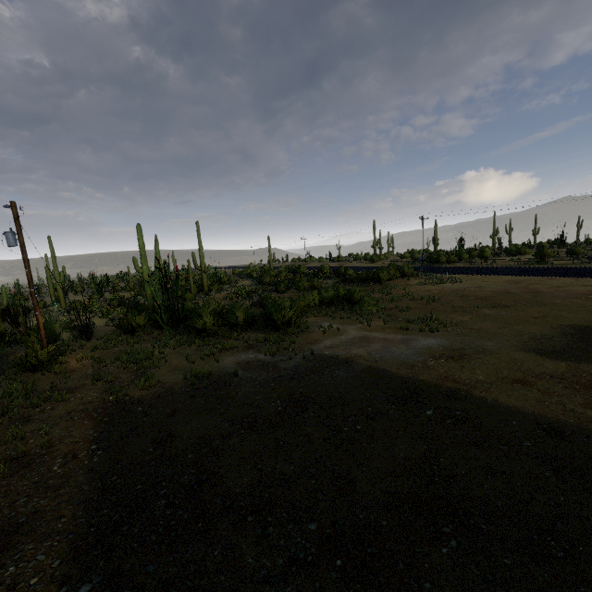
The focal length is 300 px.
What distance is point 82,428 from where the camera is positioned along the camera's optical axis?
29.2 feet

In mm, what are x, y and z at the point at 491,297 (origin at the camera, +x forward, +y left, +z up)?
(21250, -14045, -100)

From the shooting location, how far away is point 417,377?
10.1m

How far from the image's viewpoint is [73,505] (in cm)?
593

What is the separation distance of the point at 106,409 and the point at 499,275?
3412 centimetres

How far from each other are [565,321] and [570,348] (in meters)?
4.47

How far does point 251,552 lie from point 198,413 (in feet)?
16.9

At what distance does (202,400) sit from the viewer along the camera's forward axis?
32.8 ft

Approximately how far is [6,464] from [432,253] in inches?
2322

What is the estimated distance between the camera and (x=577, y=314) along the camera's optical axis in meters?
15.5

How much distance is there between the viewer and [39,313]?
47.8 feet

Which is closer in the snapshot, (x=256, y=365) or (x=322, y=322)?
(x=256, y=365)

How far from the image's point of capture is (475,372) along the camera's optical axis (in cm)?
1012

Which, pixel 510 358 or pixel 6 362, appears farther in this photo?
pixel 6 362

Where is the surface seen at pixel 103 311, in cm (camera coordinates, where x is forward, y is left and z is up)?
(2978, 1940, -154)

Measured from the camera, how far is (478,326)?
1524 centimetres

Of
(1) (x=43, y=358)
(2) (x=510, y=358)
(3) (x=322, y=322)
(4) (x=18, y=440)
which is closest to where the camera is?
(4) (x=18, y=440)

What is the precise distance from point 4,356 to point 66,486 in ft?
50.6

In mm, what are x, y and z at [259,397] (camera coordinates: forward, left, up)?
(9789, 1208, -3350)

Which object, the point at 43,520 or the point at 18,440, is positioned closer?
the point at 43,520

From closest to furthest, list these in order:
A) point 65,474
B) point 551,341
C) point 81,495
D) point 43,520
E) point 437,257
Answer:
point 43,520, point 81,495, point 65,474, point 551,341, point 437,257

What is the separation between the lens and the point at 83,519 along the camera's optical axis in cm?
559

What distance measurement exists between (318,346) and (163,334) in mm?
11560
